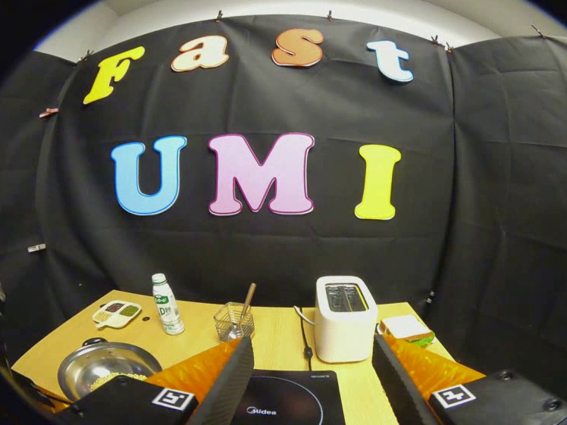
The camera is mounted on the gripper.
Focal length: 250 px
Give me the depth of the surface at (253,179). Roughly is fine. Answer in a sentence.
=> From where the picture was taken, the surface at (253,179) is about 33 inches away.
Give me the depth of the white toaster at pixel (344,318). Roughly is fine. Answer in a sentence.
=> From where the picture was taken, the white toaster at pixel (344,318) is about 17 inches away.
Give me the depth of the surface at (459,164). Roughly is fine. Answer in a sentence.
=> From where the picture was taken, the surface at (459,164) is about 32 inches away.
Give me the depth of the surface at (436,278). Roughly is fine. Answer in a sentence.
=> From where the picture was taken, the surface at (436,278) is about 35 inches away.
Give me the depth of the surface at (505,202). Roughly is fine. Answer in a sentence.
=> From where the picture was taken, the surface at (505,202) is about 24 inches away.
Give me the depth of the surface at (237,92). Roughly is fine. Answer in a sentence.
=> From where the picture was taken, the surface at (237,92) is about 32 inches away.
